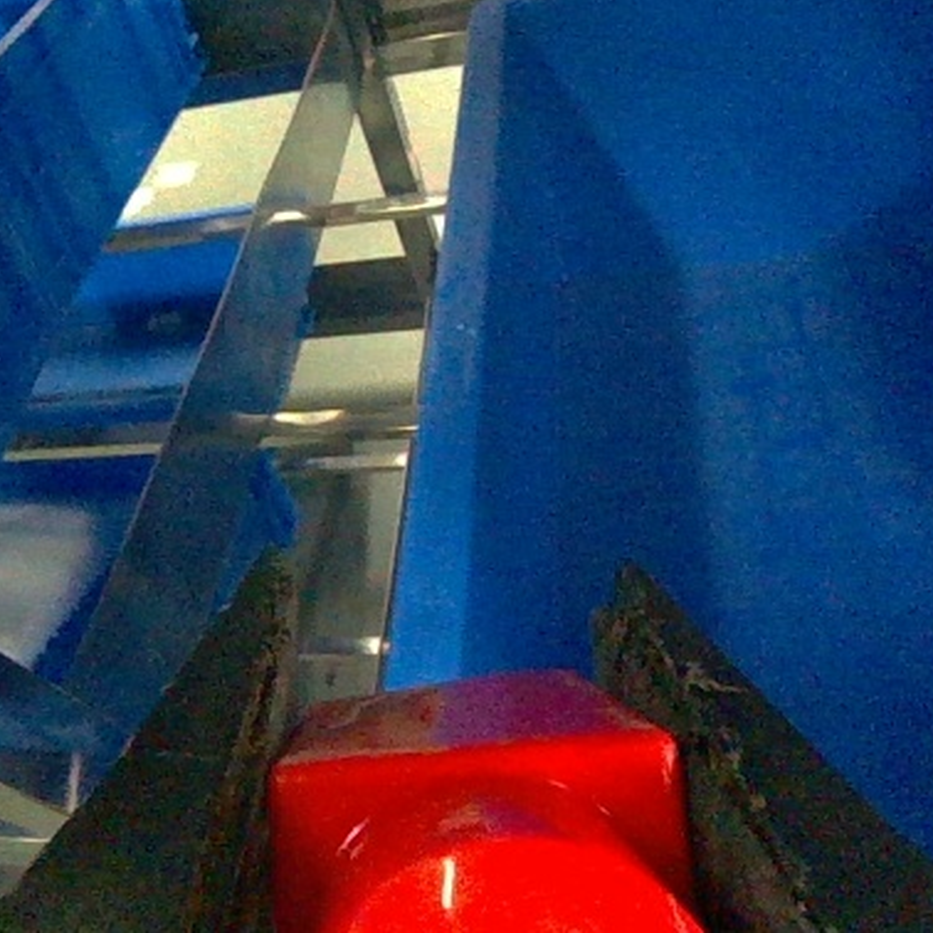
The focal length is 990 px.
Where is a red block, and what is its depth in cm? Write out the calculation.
Location: (482, 810)
Opposite edges: (267, 802), (684, 802)
Apparent span = 684 − 267 = 417 px
Actual span ≈ 3.2 cm
Distance from the camera = focal length × actual span / apparent span = 990 × 3.2 / 417 = 7.6 cm
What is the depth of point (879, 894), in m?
0.061
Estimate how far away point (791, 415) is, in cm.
46.4
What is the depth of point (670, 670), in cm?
7.7
